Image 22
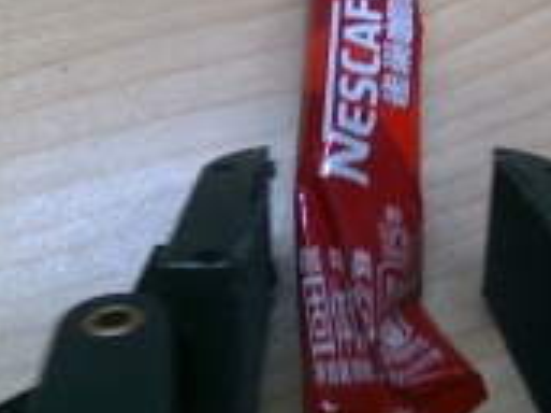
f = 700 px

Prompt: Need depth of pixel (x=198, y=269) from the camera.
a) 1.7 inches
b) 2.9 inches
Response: b

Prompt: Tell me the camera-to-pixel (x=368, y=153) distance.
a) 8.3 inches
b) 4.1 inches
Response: b

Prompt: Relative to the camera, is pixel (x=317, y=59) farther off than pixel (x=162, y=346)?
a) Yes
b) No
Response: a

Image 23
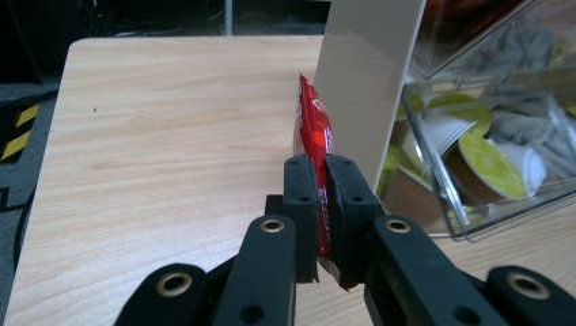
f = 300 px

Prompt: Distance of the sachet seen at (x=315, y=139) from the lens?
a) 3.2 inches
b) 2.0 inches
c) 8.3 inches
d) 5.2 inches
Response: d

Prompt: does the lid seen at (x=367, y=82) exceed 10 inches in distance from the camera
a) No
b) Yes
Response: a

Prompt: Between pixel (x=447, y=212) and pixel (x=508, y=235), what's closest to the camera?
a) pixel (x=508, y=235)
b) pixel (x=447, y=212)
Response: b

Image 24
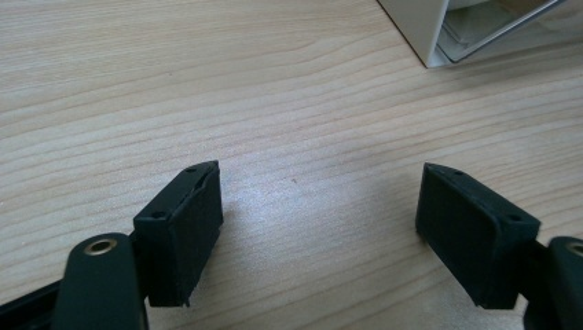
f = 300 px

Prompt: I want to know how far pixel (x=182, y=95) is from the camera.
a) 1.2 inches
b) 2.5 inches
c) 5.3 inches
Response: c

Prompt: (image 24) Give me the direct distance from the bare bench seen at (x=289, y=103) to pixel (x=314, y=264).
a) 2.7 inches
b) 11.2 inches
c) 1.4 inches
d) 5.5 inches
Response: a

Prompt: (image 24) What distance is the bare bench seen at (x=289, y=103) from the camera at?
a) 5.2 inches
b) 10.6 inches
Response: a

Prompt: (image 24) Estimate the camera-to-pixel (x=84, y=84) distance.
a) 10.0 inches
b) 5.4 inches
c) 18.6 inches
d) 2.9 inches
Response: b

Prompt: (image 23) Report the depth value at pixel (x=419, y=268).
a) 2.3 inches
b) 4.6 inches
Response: a

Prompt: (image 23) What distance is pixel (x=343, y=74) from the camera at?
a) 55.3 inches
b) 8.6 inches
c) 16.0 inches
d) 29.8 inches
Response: b

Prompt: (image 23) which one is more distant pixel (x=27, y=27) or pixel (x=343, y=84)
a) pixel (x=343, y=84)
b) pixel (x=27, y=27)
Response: b

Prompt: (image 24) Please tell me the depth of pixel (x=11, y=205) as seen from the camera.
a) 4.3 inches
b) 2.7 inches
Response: a

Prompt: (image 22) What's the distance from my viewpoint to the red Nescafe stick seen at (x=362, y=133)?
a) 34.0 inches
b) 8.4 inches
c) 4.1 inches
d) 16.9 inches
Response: c

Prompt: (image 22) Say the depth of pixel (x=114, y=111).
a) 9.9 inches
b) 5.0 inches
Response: b

